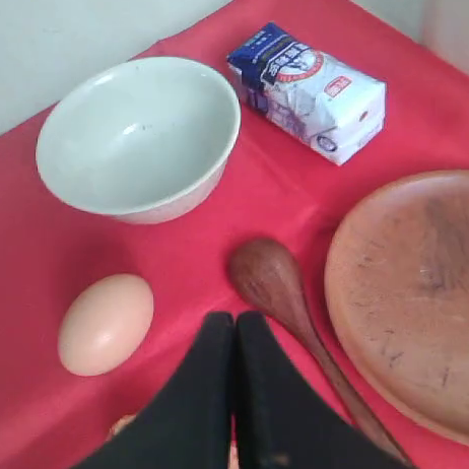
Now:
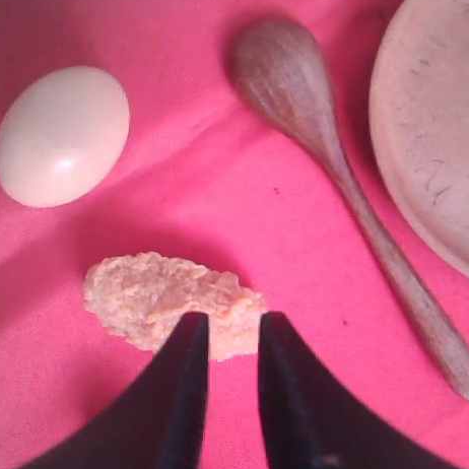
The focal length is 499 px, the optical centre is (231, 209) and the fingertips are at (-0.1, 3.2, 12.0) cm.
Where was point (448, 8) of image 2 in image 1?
[382, 222]
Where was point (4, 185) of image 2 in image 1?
[62, 359]
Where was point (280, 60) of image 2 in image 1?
[259, 262]
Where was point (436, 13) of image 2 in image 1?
[372, 226]
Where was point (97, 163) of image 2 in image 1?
[127, 338]
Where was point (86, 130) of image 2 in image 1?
[122, 314]
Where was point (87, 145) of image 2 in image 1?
[122, 325]
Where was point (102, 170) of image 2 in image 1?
[131, 344]
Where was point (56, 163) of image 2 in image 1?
[99, 339]
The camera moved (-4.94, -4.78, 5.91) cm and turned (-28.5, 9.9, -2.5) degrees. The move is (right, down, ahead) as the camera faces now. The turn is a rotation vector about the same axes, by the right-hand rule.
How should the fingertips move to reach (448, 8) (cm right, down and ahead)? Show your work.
Same point in image 1: (382, 222)
Lens distortion: small
With the camera's turn undone = (382, 222) rotated by (28.5, -9.9, 2.5) degrees = (307, -35)
Disparity in x = 307 - 448 = -141 px
Pixels from centre = 307 - 231 = 76 px
Depth = (focal length * move right - pixels from centre * move ahead) / disparity = (499 * (-4.94) - 76 * 5.91) / (-141) = (-2465.06 - 449.16) / (-141) = -2914.22 / (-141) = 20.7 cm
Right of the camera ≈ 8.9 cm
Down from the camera ≈ -8.2 cm
From the fingertips = (right, down, depth) - fingertips = (8.9, -8.2, 20.7) - (-0.1, 3.2, 12.0) = (9.0, -11.4, 8.7) cm
Is that point where the fingertips would close? no
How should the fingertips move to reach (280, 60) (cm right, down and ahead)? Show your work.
Same point in image 1: (259, 262)
Lens distortion: small
With the camera's turn undone = (259, 262) rotated by (28.5, -9.9, 2.5) degrees = (173, 1)
Disparity in x = 173 - 280 = -107 px
Pixels from centre = 173 - 231 = -58 px
Depth = (focal length * move right - pixels from centre * move ahead) / disparity = (499 * (-4.94) - (-58) * 5.91) / (-107) = (-2465.06 - (-342.78)) / (-107) = -2122.28 / (-107) = 19.8 cm
Right of the camera = (x - centre x) * depth / focal length = (280 - 231) * 19.8 / 499 = 1.9 cm
Down from the camera = (y - centre y) * depth / focal length = (60 - 209) * 19.8 / 499 = -5.9 cm
From the fingertips = (right, down, depth) - fingertips = (1.9, -5.9, 19.8) - (-0.1, 3.2, 12.0) = (2.0, -9.1, 7.8) cm
Is that point where the fingertips would close? no
